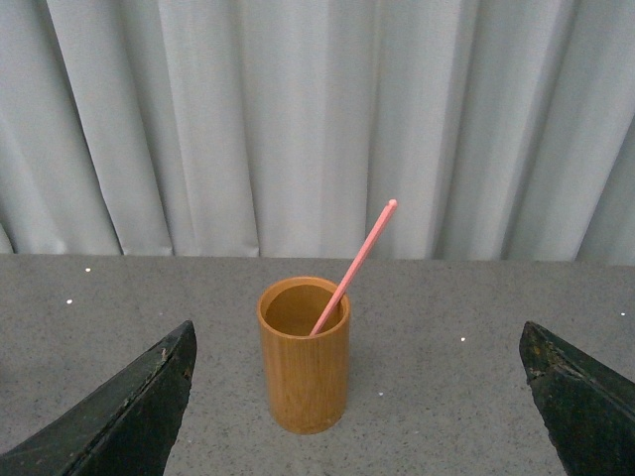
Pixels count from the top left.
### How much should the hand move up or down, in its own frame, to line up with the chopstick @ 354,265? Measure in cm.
Move 11.8 centimeters down.

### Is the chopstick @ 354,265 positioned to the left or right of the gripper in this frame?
That's right.

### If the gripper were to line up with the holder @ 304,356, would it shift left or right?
For the holder @ 304,356, it's left.

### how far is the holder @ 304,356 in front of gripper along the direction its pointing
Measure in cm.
The holder @ 304,356 is 15.8 centimeters ahead.

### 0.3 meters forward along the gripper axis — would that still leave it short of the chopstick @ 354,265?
No

